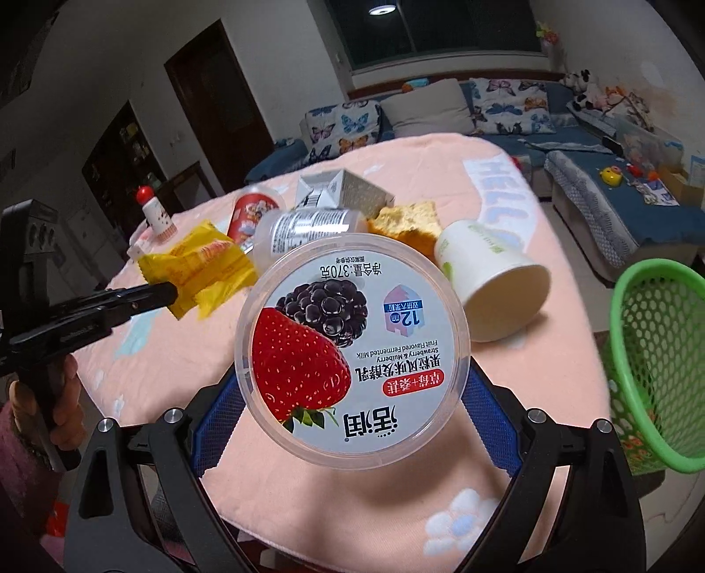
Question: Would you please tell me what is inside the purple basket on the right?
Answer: The basket on the right is green, not purple, and no contents can be seen in it.

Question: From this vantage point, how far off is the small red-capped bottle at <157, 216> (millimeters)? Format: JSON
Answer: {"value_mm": 642}

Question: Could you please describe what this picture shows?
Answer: A gripper holds a round tub with fruit pictured on it above a pink cloth-covered table scattered with packaging, with a blue sofa in the background.

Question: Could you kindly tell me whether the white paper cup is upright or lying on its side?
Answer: The white paper cup is lying on its side.

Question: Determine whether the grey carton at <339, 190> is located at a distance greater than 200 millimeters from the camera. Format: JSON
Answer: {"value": true}

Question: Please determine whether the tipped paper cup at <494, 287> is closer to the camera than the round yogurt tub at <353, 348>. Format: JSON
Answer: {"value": false}

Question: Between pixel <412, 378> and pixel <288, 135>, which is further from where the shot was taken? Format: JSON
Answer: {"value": "pixel <288, 135>"}

